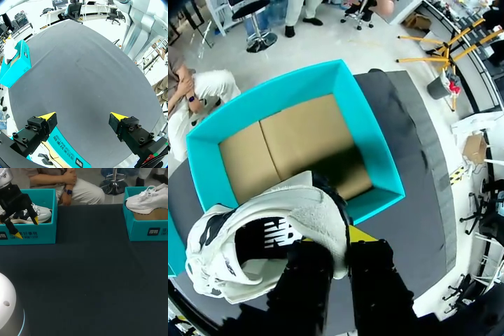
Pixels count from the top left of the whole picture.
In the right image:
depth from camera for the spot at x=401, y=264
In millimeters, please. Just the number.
402
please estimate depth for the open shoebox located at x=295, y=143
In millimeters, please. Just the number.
351
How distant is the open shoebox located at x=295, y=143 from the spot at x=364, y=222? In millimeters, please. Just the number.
276
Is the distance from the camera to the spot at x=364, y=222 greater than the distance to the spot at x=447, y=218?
nope
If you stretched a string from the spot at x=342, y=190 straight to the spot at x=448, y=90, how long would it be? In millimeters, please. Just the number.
1607
